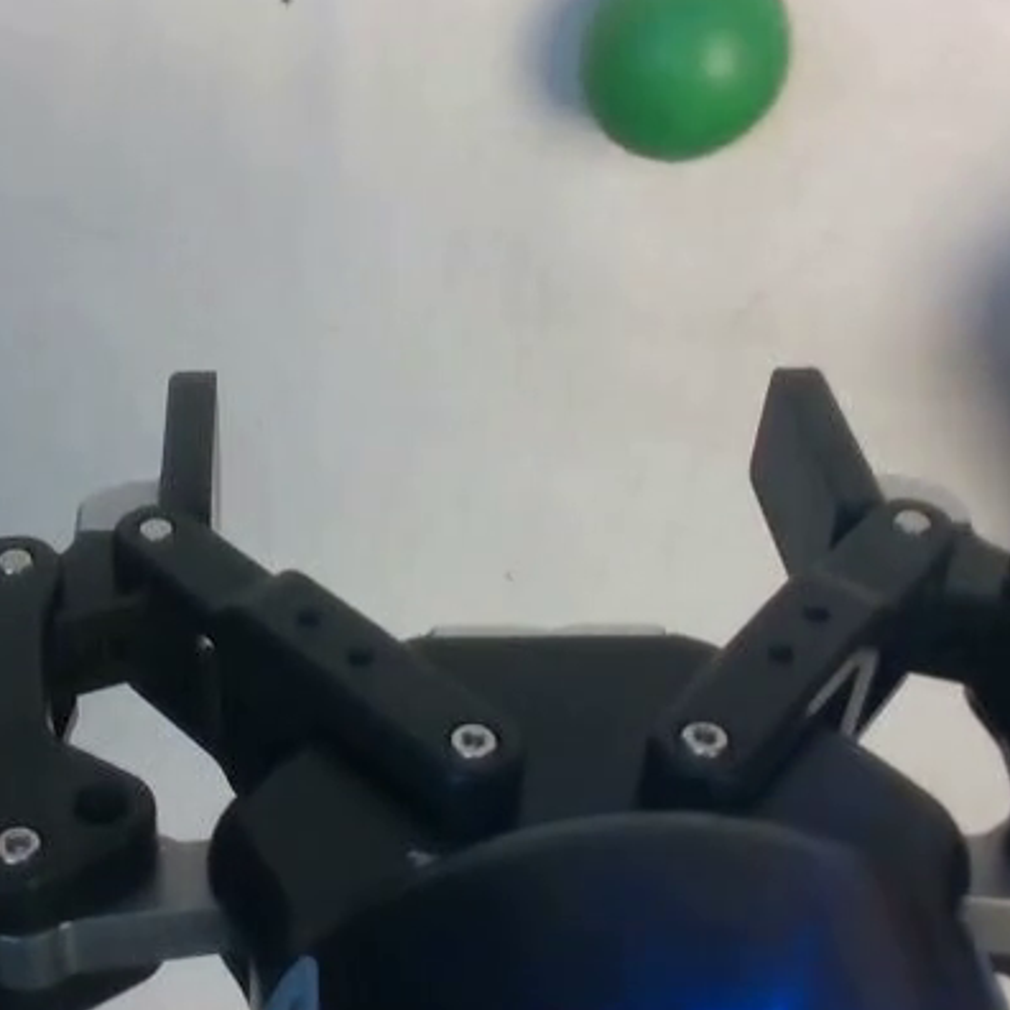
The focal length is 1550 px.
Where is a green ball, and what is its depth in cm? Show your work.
Pixel: (687, 59)
Endpoints: (582, 71), (786, 71)
Span in pixels = 786 − 582 = 204 px
True span ≈ 4.1 cm
Distance from the camera = focal length × true span / span in pixels = 1550 × 4.1 / 204 = 31.2 cm
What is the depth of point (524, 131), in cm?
36.7
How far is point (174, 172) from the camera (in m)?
0.38
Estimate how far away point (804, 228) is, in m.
0.38
